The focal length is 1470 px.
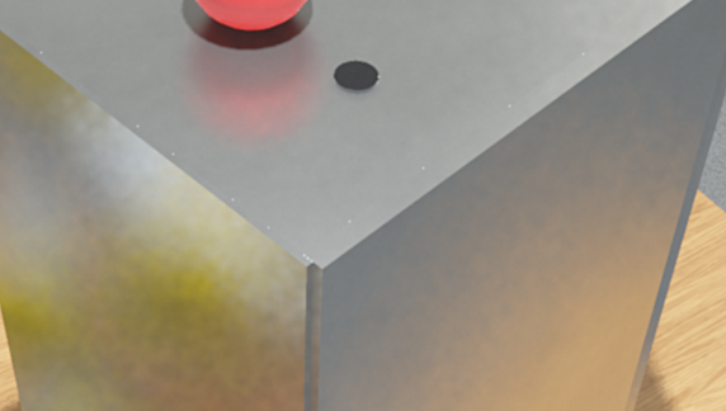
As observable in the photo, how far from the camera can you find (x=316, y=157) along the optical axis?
648mm

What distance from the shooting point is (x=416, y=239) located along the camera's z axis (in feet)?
2.139

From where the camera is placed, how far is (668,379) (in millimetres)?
1283

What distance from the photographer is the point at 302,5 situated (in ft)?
2.368

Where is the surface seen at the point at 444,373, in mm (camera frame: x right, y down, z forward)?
(42, 87, 761)

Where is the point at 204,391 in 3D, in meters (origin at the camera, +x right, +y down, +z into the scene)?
(-0.080, 0.094, 0.745)

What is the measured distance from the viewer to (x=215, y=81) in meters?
0.680

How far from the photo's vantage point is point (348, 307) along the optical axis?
25.13 inches

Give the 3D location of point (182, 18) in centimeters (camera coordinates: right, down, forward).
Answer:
(-8.8, -9.1, 71.1)

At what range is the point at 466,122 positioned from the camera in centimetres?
66.8

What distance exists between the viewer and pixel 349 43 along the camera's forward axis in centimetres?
70.3

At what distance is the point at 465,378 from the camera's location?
78.6 centimetres
